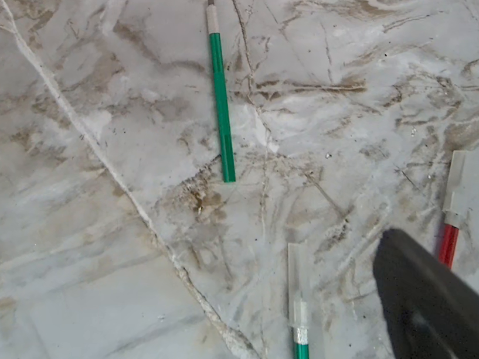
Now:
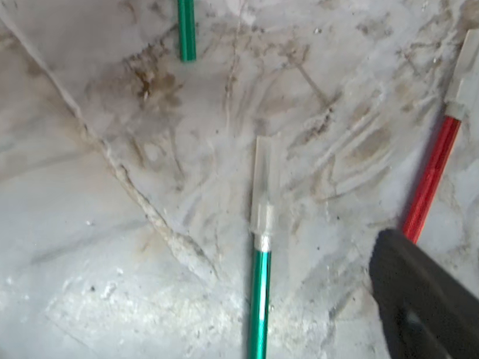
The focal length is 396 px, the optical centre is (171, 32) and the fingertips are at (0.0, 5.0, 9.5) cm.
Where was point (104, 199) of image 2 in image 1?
[171, 296]
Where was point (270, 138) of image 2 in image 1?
[299, 245]
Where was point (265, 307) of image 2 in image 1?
out of view
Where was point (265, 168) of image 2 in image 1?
[297, 271]
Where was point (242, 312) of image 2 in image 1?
out of view
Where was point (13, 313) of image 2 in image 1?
out of view
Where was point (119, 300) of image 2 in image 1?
out of view
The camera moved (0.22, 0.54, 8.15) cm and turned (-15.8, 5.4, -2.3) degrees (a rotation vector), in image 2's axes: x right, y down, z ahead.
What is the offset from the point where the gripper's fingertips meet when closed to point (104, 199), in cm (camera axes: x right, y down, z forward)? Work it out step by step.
Same point in image 1: (171, 296)
Lens distortion: small, but non-square pixels can throw off triangulation
Depth ≈ 17.8 cm
Right of the camera ≈ -3.0 cm
Down from the camera ≈ 7.0 cm
From the fingertips = (right, down, depth) − fingertips = (-3.0, 7.0, 17.8) − (0.0, 5.0, 9.5) = (-3.0, 2.0, 8.3) cm
Is that point where the fingertips would close? no
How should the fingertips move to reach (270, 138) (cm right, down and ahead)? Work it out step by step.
Same point in image 1: (299, 245)
Lens distortion: small
Without the rotation = (299, 245) rotated by (15.8, -5.4, 2.3) degrees = (243, 120)
Shift in x = 243 − 270 = -27 px
Pixels from centre = 243 − 171 = 72 px
Depth = (focal length × move right − pixels from centre × move ahead) / shift = (396 × 0.22 − 72 × 8.15) / (-27) = (87.12 − 586.8) / (-27) = -499.68 / (-27) = 18.5 cm
Right of the camera ≈ 4.6 cm
Down from the camera ≈ 4.6 cm
From the fingertips = (right, down, depth) − fingertips = (4.6, 4.6, 18.5) − (0.0, 5.0, 9.5) = (4.6, -0.4, 9.0) cm
Is that point where the fingertips would close? no
